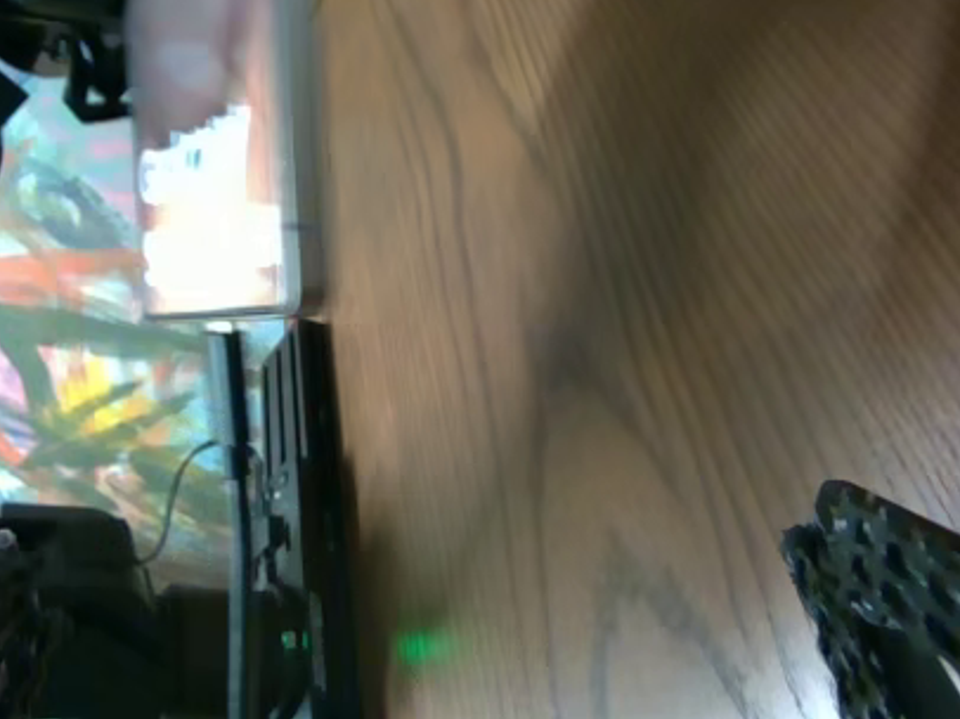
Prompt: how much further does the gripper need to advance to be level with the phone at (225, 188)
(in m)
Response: Looks like 0.059 metres.

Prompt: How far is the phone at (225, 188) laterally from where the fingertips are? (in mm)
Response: I'd say 29 millimetres left.

